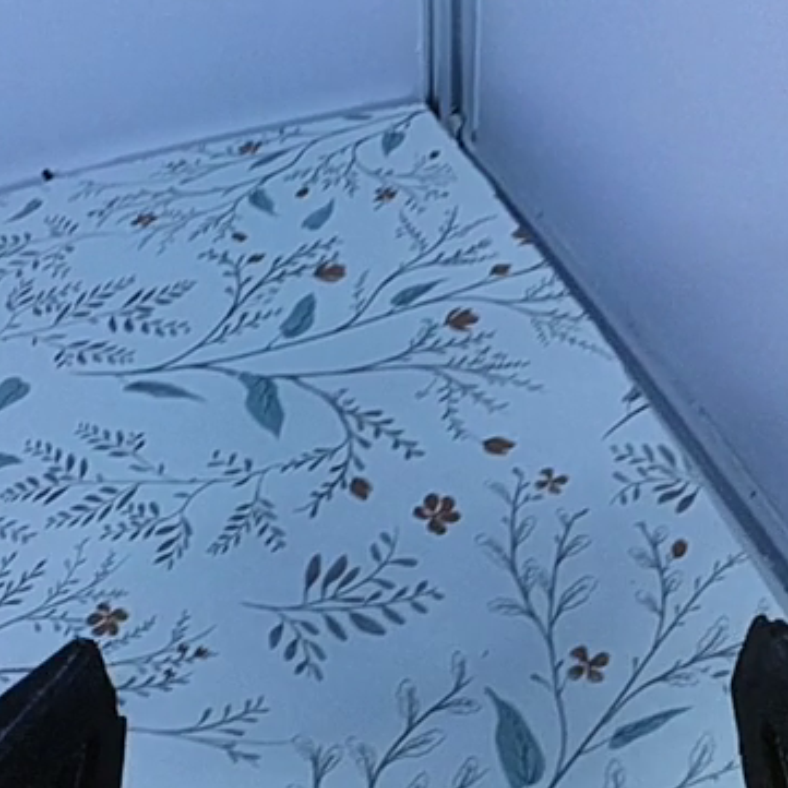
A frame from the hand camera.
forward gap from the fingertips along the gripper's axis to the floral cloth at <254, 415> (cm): 19.2
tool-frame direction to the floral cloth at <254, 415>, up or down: down
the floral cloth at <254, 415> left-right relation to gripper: left
